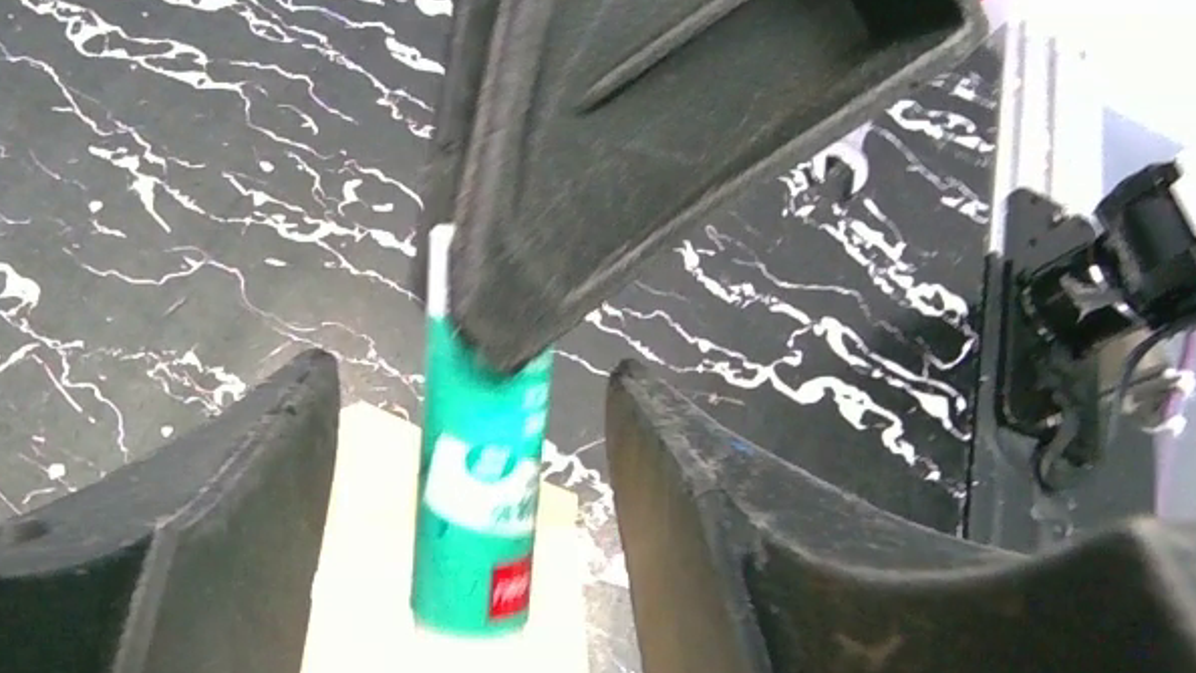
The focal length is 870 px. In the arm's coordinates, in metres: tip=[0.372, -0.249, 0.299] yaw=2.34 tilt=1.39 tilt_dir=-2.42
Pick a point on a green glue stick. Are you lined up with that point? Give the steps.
Green glue stick: pixel (478, 508)
Spot straight below the gripper: (467, 367)
Gap right in the image ≈ -0.002 m
Gap up in the image ≈ -0.027 m
Image right, in the arm's axes = (cos(yaw), sin(yaw)) = (cos(2.34), sin(2.34)) = (-0.696, 0.718)
Image up, in the arm's axes = (-sin(yaw), cos(yaw)) = (-0.718, -0.696)
Move = gap right * image right + gap up * image up = -0.002 * (-0.696, 0.718) + (-0.027) * (-0.718, -0.696) = (0.021, 0.017) m
Goal = tip + move = (0.372, -0.249) + (0.021, 0.017) = (0.393, -0.232) m
Distance to move = sqrt(0.021^2 + 0.017^2) = 0.027 m
Lined up (within 0.02 m)? 0.027 >= 0.02, so no
